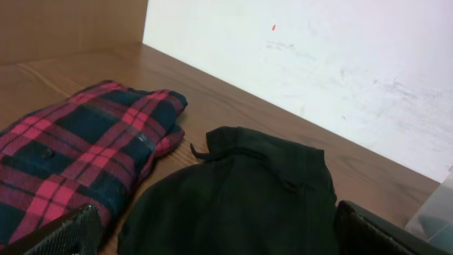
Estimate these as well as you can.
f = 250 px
### Are my fingertips within 7 cm of the teal garment located at (x=242, y=209)? Answer yes or no.
no

### Are my fingertips within 40 cm of the red plaid shirt located at (x=71, y=156)? Answer yes or no.
yes

